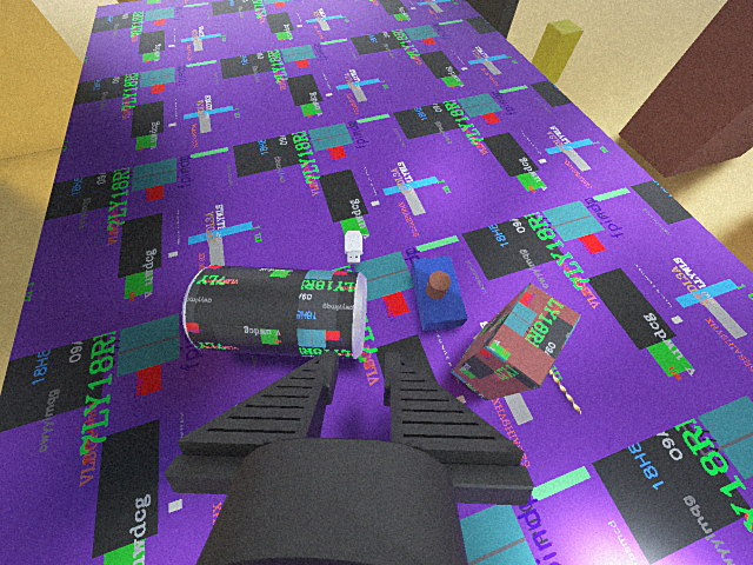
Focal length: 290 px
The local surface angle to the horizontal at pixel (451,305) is 0°.
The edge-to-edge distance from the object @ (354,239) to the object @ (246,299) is 3.4 cm.
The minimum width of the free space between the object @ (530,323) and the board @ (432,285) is 1.5 cm.
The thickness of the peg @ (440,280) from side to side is 1.7 cm.
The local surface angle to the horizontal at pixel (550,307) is 0°.
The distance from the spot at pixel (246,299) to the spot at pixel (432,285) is 13.6 cm.
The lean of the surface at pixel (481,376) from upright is 0°.
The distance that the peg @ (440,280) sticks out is 1.8 cm.
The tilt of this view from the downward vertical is 27°.
